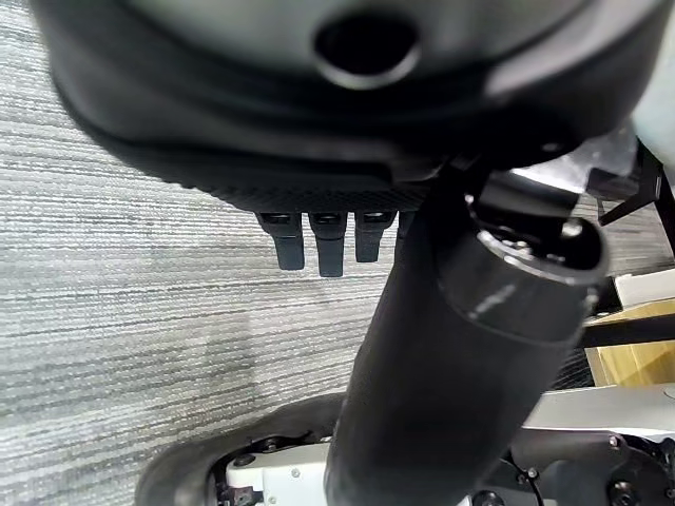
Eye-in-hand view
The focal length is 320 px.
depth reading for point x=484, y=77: 1.8 in.
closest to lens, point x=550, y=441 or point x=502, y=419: Point x=502, y=419.
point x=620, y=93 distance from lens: 1.9 in.
